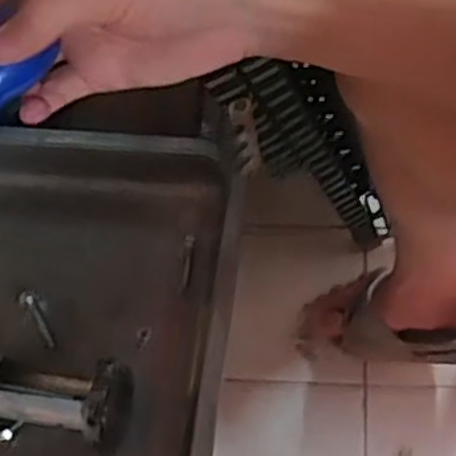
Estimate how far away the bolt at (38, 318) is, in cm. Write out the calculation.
Opposite edges: (21, 292), (55, 347)
True size ≈ 4.7 cm
Size in the image = √((55 − 21)² + (347 − 292)²) = 65 px
Focal length ≈ 790 px
Depth = focal length × true size / size in the image = 790 × 4.7 / 65 = 57.1 cm
